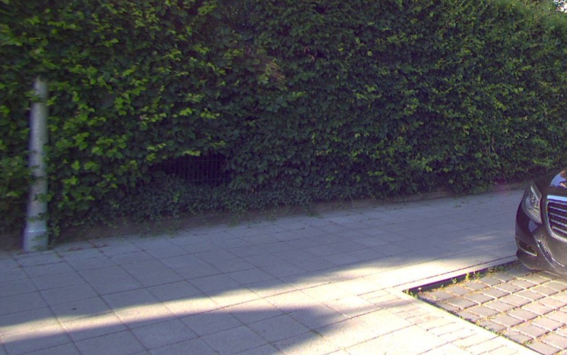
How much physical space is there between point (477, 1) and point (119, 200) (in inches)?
205

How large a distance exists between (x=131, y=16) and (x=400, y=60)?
330 centimetres

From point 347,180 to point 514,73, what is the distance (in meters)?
3.40

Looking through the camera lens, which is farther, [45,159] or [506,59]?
[506,59]

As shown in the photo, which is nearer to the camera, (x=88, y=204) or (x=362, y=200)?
(x=88, y=204)

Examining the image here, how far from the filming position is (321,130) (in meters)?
6.65

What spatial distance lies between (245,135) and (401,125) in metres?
2.18

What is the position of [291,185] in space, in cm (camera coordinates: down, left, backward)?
(9, -11, -665)

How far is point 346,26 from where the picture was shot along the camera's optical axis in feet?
21.0

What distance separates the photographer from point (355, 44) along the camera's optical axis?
6.50 m

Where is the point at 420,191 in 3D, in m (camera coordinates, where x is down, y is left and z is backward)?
(0.20, -1.89, -7.63)

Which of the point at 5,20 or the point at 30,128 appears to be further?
the point at 30,128

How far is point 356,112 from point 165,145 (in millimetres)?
2341

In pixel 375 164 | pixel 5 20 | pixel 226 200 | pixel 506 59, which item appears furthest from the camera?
pixel 506 59

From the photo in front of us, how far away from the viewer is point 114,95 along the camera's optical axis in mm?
5193

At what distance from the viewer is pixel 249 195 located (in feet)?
20.8

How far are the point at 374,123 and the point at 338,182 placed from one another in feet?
2.75

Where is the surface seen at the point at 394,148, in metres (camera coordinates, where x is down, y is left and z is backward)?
(-0.36, -1.45, -7.20)

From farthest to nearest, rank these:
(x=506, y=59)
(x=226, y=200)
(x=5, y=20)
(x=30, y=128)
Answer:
(x=506, y=59), (x=226, y=200), (x=30, y=128), (x=5, y=20)

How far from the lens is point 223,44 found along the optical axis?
19.0ft

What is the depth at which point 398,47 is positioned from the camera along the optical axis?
6.76 meters

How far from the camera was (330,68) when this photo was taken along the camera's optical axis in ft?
21.0

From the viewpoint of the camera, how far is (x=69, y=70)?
16.8ft
